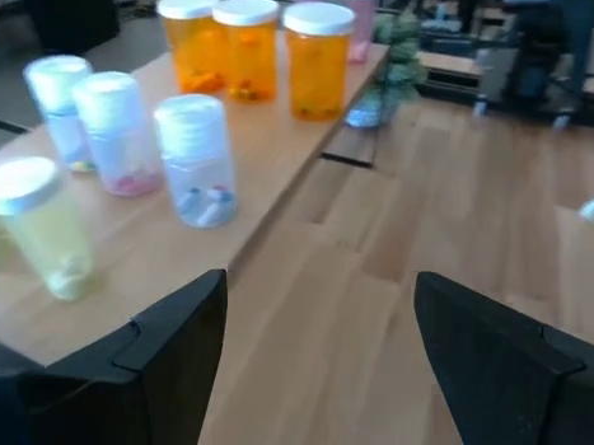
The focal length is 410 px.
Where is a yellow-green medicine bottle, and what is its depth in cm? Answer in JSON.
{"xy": [22, 192], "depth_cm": 14.5}
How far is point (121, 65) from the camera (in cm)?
284.9
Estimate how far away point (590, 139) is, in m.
0.55
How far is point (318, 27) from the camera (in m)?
0.26
